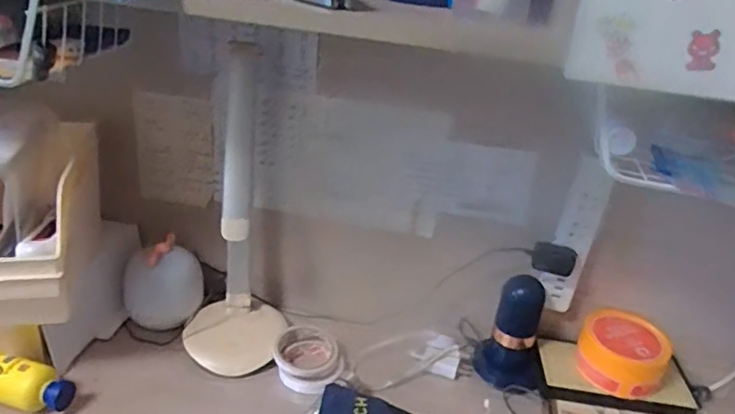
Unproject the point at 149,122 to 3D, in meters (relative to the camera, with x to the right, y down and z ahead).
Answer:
(-0.320, -0.125, 0.870)

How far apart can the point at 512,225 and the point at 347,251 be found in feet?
0.852

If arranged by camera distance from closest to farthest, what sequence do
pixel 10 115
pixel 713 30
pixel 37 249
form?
pixel 713 30 → pixel 37 249 → pixel 10 115

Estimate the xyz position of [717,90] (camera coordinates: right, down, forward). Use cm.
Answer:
(24.9, -8.3, 42.0)

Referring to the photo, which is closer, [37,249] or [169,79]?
[37,249]

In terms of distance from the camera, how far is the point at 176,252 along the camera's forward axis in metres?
0.863

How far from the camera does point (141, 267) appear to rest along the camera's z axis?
0.856 m

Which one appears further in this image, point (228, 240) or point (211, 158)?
point (211, 158)

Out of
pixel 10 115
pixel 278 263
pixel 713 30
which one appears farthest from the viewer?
pixel 278 263

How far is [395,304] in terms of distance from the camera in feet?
2.976

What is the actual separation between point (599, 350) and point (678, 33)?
50.9cm

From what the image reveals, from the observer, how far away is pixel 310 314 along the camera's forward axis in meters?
0.957

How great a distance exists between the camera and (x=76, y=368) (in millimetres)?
800

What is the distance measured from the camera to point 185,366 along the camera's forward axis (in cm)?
83.1

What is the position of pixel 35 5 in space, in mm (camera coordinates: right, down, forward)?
(-309, -188, 552)

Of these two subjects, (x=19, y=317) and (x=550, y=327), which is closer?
(x=19, y=317)

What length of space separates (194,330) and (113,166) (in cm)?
27.6

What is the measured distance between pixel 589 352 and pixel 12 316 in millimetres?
734

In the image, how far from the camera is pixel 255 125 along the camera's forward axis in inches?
33.25

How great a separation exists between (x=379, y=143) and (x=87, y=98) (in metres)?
0.414

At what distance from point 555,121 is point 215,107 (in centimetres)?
46.7

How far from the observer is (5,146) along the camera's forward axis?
663 millimetres

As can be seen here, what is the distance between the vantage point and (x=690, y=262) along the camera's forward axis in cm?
81.2
